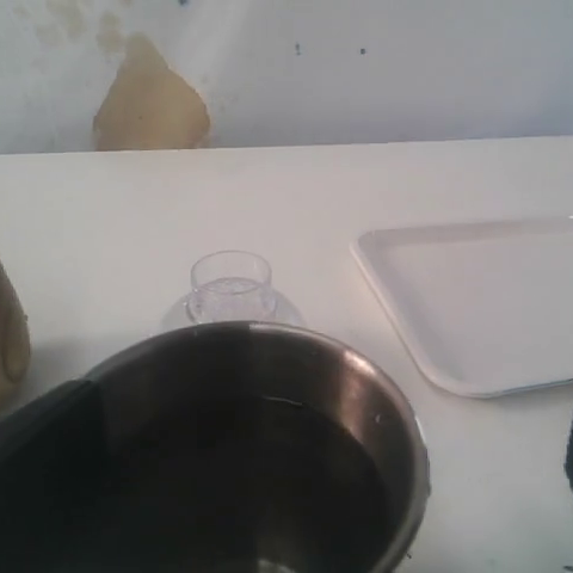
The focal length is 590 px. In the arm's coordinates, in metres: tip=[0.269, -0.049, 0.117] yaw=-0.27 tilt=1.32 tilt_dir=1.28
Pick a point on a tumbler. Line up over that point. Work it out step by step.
Tumbler: at (232, 287)
Going straight down, the gripper lands: below the image
Offset right in the image ≈ -0.042 m
Offset up in the image ≈ 0.150 m
Image right, in the arm's axes = (cos(yaw), sin(yaw)) = (cos(-0.27), sin(-0.27)) = (0.964, -0.267)
Image up, in the arm's axes = (-sin(yaw), cos(yaw)) = (0.267, 0.964)
Move = offset right · image right + offset up · image up = -0.042 · (0.964, -0.267) + 0.150 · (0.267, 0.964) = (0.000, 0.156) m
New position = tip + move = (0.269, -0.049) + (0.000, 0.156) = (0.269, 0.107) m
Distance to move = √(0.000² + 0.156²) = 0.156 m
Already lined up (within 0.02 m)? 0.156 ≥ 0.02, so no
